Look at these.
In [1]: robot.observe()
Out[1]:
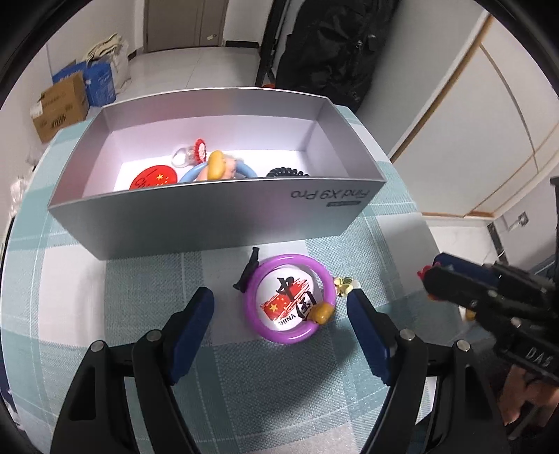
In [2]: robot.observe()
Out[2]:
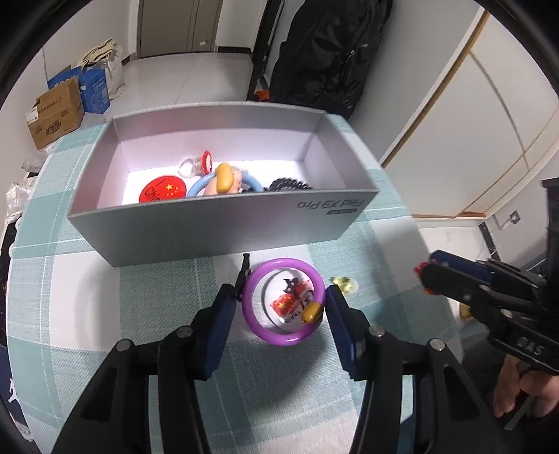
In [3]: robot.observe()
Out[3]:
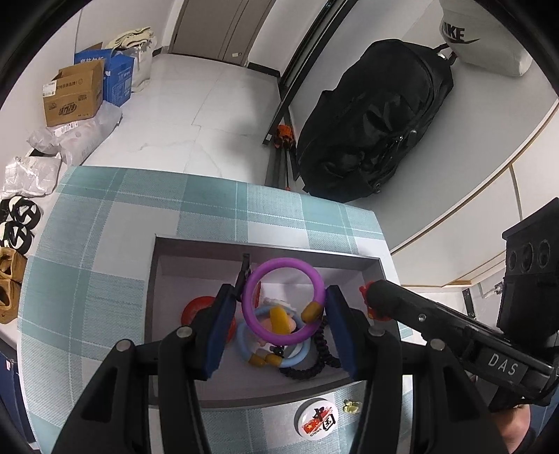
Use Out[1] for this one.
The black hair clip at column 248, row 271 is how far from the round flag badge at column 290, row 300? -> about 30 millimeters
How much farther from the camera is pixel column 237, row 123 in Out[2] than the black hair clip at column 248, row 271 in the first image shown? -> 39 millimeters
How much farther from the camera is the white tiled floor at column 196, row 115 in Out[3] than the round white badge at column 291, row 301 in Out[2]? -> 820 millimeters
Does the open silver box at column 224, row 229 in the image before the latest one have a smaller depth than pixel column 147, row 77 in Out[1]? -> yes
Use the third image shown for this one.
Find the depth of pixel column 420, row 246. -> about 432 millimeters
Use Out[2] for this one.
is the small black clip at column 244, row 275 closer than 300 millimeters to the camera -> yes
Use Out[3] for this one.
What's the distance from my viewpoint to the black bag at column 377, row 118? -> about 317 millimeters
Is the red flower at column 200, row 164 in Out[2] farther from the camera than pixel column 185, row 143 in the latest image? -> no
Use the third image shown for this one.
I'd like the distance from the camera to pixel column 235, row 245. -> about 133 millimeters
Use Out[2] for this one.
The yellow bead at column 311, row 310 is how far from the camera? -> about 113 millimeters
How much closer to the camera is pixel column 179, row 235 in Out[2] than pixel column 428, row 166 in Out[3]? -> 239 millimeters
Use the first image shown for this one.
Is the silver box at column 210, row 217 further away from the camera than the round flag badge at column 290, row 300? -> no
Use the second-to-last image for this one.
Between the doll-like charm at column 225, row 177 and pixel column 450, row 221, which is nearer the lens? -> the doll-like charm at column 225, row 177
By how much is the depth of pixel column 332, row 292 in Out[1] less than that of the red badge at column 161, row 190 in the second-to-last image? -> 35 millimeters
